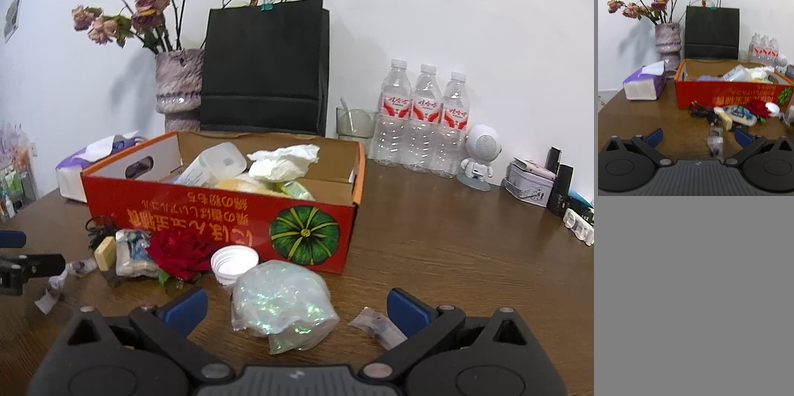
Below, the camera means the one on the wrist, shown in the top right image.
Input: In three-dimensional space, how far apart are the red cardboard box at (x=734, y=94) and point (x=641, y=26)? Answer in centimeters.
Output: Around 67 cm, point to point.
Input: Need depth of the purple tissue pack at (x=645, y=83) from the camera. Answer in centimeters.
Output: Maybe 27 cm.
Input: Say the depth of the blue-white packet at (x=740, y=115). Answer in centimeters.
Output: The blue-white packet at (x=740, y=115) sits about 21 cm away.
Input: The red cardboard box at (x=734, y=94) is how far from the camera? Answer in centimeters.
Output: Around 24 cm.
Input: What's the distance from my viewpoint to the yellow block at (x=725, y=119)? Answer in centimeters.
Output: Maybe 20 cm.
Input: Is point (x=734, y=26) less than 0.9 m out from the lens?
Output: Yes.
